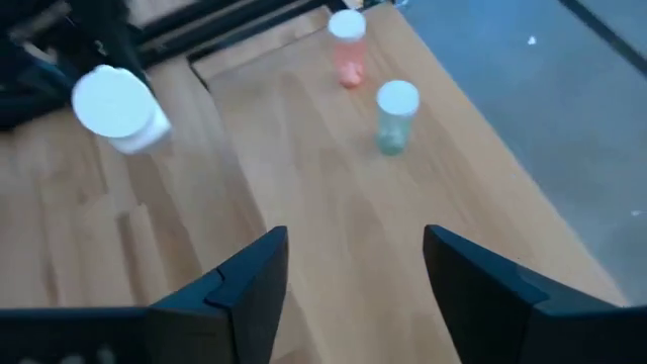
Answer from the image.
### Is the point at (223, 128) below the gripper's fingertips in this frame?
no

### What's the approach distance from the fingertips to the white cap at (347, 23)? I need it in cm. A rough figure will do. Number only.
17

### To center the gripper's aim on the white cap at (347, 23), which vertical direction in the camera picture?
up

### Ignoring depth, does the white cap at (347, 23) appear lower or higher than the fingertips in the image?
higher

